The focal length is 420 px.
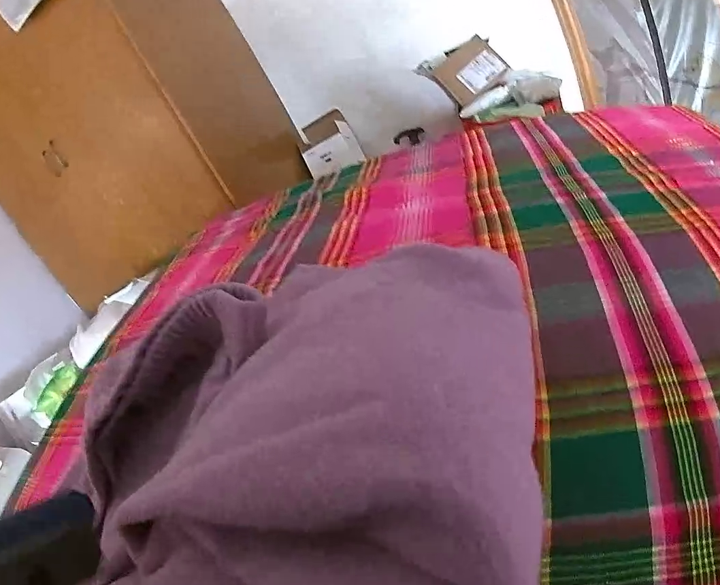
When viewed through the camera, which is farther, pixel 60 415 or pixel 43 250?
pixel 43 250

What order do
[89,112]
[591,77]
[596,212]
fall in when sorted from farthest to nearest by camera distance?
[591,77] > [89,112] > [596,212]

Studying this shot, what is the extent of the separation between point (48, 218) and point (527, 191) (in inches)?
52.01

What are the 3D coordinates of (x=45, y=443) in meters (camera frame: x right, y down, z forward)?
(-0.333, 0.142, 0.328)

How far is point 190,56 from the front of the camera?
904mm

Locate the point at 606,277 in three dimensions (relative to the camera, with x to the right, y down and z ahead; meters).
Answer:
(0.133, -0.014, 0.199)

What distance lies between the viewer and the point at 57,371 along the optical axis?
0.685 metres

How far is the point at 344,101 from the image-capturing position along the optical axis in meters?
1.306

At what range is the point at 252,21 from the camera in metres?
1.151

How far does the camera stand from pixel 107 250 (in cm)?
108.4

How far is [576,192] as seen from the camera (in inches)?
11.10

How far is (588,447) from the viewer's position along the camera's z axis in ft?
0.430

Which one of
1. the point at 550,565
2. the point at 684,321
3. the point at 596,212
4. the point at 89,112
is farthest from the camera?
the point at 89,112

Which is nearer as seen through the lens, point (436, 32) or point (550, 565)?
point (550, 565)

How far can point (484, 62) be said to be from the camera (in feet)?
3.362

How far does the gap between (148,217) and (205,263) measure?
2.121 ft

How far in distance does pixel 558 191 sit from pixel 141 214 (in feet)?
3.317

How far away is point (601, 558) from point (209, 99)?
1.139 metres

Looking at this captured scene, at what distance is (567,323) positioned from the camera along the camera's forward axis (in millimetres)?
184

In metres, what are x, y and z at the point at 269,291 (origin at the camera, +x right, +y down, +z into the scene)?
(-0.074, -0.002, 0.337)

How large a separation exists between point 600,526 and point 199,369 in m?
0.188

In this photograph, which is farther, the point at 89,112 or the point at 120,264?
the point at 120,264

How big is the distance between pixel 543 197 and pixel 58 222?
130.2 centimetres
